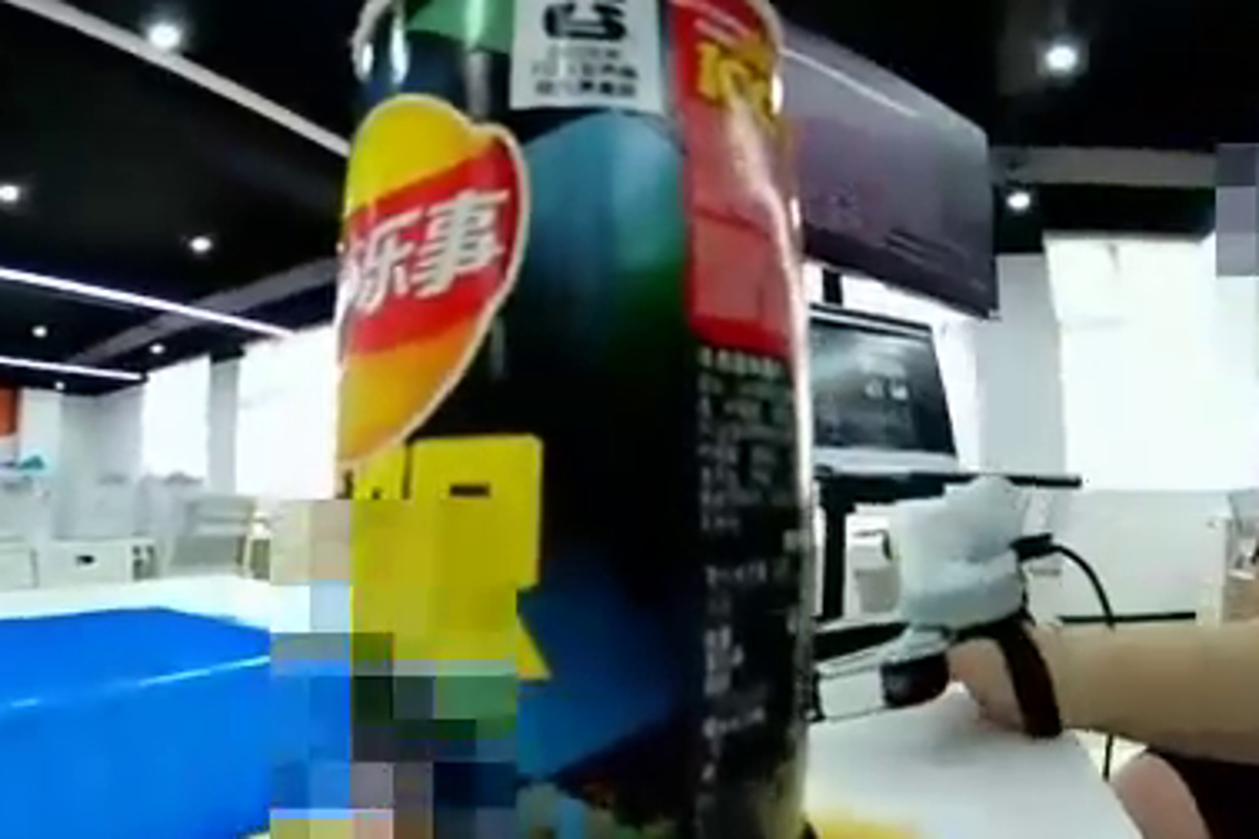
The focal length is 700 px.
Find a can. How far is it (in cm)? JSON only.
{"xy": [567, 314], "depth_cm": 6.8}
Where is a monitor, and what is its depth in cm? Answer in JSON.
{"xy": [877, 394], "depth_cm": 93.9}
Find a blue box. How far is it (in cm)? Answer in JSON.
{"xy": [18, 764], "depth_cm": 15.0}
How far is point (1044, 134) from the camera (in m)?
2.852
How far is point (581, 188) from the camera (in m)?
0.068
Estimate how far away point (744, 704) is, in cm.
7.1
